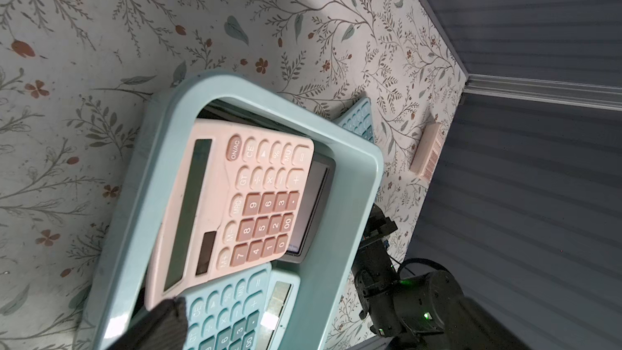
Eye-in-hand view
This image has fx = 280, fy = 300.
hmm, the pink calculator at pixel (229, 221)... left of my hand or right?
left
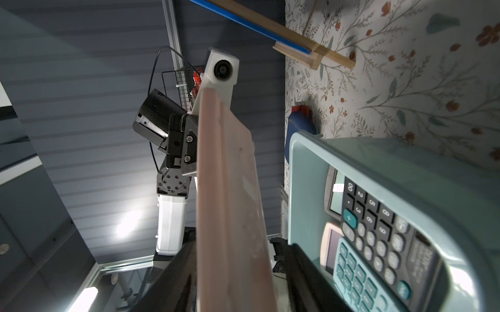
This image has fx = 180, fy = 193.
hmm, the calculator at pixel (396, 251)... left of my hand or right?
right
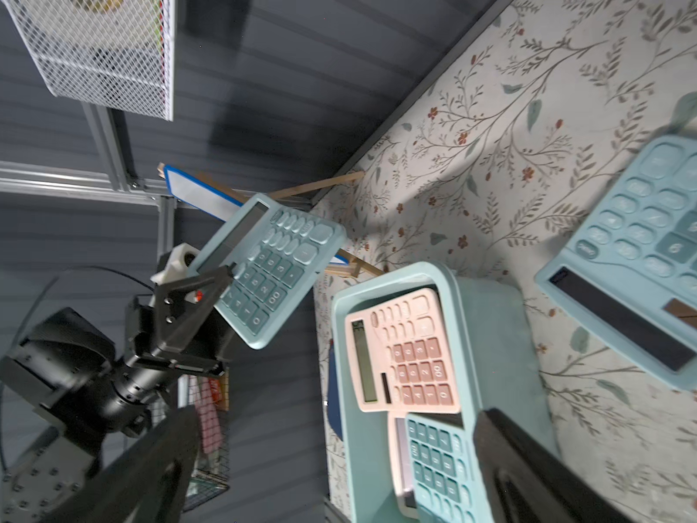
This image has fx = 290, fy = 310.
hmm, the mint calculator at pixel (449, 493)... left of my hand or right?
right
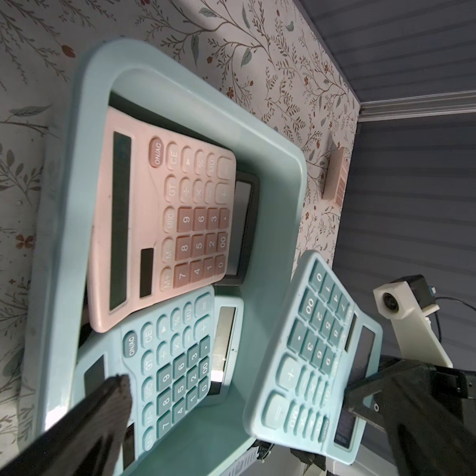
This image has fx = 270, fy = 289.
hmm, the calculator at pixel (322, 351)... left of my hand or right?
right
